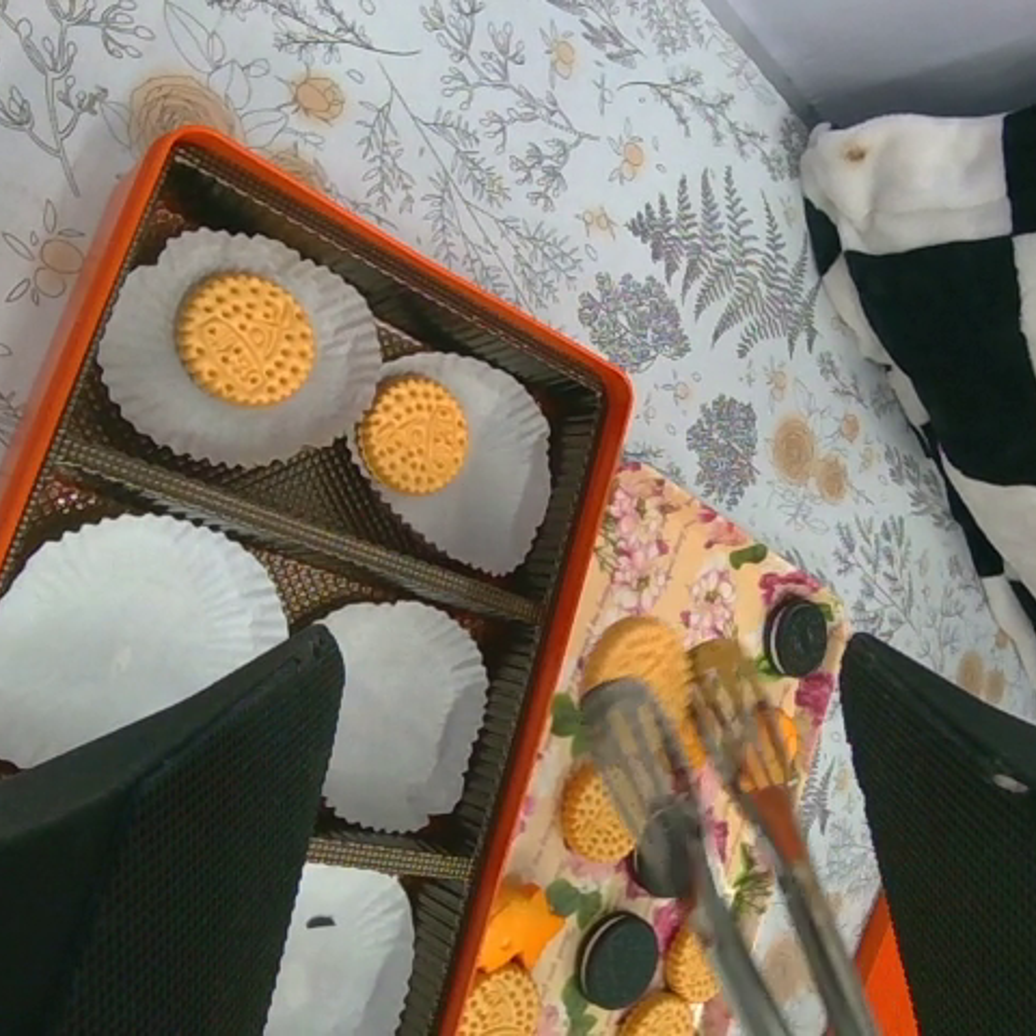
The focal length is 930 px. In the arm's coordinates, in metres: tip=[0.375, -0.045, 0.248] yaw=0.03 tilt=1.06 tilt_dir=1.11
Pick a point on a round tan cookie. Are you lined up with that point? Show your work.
Round tan cookie: at (242, 322)
Spot straight below the gripper: (175, 582)
Error right in the image ≈ 0.020 m
Error up in the image ≈ 0.093 m
Image right, in the arm's axes = (cos(yaw), sin(yaw)) = (cos(0.03), sin(0.03)) = (1.000, 0.030)
Image up, in the arm's axes = (-sin(yaw), cos(yaw)) = (-0.030, 1.000)
Move = error right × image right + error up × image up = 0.020 × (1.000, 0.030) + 0.093 × (-0.030, 1.000) = (0.017, 0.094) m
Goal = tip + move = (0.375, -0.045) + (0.017, 0.094) = (0.392, 0.049) m
Length of the move = √(0.017² + 0.094²) = 0.096 m
Lined up (within 0.02 m)? 0.096 ≥ 0.02, so no
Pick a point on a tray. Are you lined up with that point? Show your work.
Tray: at (301, 508)
Spot straight below the gripper: (175, 582)
Error right in the image ≈ 0.046 m
Error up in the image ≈ 0.027 m
Image right, in the arm's axes = (cos(yaw), sin(yaw)) = (cos(0.03), sin(0.03)) = (1.000, 0.030)
Image up, in the arm's axes = (-sin(yaw), cos(yaw)) = (-0.030, 1.000)
Move = error right × image right + error up × image up = 0.046 × (1.000, 0.030) + 0.027 × (-0.030, 1.000) = (0.045, 0.028) m
Goal = tip + move = (0.375, -0.045) + (0.045, 0.028) = (0.420, -0.017) m
Length of the move = √(0.045² + 0.028²) = 0.053 m
Lined up (within 0.02 m)? 0.053 ≥ 0.02, so no
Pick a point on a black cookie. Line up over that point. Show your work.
Black cookie: at (618, 959)
Spot straight below the gripper: (175, 582)
Error right in the image ≈ 0.203 m
Error up in the image ≈ -0.190 m
Image right, in the arm's axes = (cos(yaw), sin(yaw)) = (cos(0.03), sin(0.03)) = (1.000, 0.030)
Image up, in the arm's axes = (-sin(yaw), cos(yaw)) = (-0.030, 1.000)
Move = error right × image right + error up × image up = 0.203 × (1.000, 0.030) + (-0.190) × (-0.030, 1.000) = (0.209, -0.184) m
Goal = tip + move = (0.375, -0.045) + (0.209, -0.184) = (0.584, -0.229) m
Length of the move = √(0.209² + (-0.184)²) = 0.278 m
Lined up before moving (within 0.02 m)? 0.278 ≥ 0.02, so no
